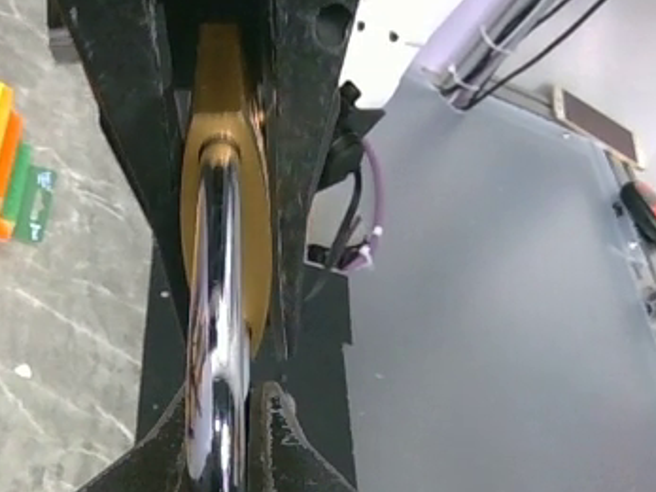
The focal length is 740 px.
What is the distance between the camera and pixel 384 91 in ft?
1.640

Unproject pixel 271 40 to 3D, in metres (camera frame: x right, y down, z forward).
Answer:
(-0.011, -0.040, 0.149)

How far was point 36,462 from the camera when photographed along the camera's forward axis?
40.1cm

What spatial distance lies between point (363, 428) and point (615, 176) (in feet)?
1.916

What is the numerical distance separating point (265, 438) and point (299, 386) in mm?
419

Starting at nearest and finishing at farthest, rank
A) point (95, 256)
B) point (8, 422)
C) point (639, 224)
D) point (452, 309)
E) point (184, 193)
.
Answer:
point (184, 193) < point (8, 422) < point (95, 256) < point (452, 309) < point (639, 224)

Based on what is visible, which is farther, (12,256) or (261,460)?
(12,256)

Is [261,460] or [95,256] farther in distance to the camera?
[95,256]

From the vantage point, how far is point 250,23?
161 millimetres

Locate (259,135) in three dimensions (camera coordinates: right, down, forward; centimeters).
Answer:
(-1.4, -2.2, 15.2)

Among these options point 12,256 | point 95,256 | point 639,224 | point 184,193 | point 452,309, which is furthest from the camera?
point 639,224

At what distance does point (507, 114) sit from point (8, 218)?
625mm

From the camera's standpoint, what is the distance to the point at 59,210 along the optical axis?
511 mm

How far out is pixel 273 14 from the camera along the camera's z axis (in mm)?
144

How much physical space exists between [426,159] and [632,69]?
39.9 centimetres

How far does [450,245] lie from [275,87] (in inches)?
22.40

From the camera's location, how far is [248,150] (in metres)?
0.143

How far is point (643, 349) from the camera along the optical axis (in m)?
0.765

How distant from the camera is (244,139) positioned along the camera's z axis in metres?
0.141

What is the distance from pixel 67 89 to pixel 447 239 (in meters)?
0.361

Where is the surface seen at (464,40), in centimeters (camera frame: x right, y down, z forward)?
(14.7, -22.3, 84.4)

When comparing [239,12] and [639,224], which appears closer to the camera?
[239,12]

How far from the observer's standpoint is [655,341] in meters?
0.784
